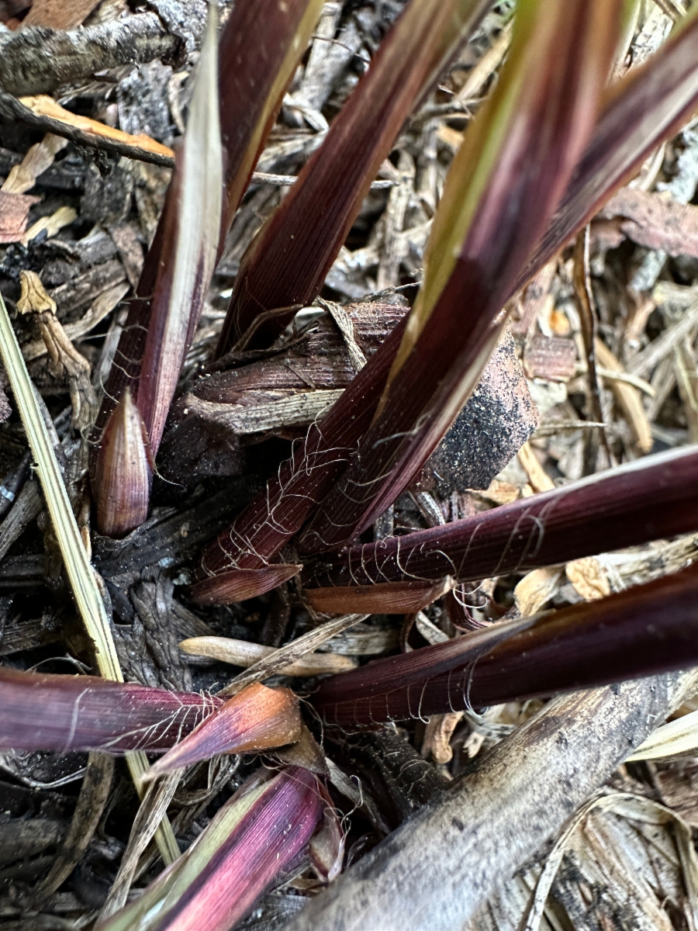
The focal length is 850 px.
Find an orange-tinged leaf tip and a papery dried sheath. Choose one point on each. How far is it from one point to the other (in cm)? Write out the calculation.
Orange-tinged leaf tip: at (238, 729), depth ≈ 5.4 cm
Papery dried sheath: at (122, 470), depth ≈ 5.7 cm
Gap in the image plane ≈ 1.8 cm
Depth gap = 5.7 - 5.4 = 0.3 cm
Distance = √(gap in the image plane² + depth gap²) = √(1.8² + 0.3²) = 1.8 cm
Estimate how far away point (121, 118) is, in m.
0.074
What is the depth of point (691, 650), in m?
0.042
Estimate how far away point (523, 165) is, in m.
0.037
